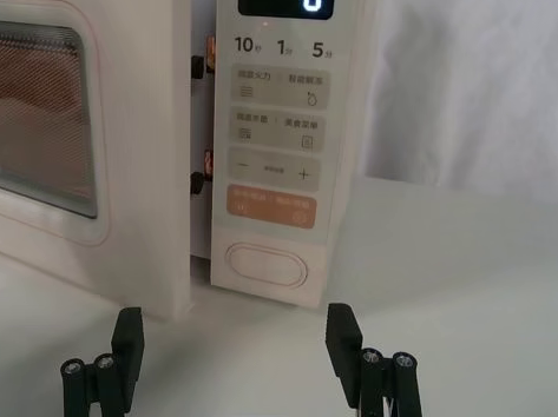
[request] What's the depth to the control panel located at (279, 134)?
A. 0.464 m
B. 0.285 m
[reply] B
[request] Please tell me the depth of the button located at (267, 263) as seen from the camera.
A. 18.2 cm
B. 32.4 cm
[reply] B
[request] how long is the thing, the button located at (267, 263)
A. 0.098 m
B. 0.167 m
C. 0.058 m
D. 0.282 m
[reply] C
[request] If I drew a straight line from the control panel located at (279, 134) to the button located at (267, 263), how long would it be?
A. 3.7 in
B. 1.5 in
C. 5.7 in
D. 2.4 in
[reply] A
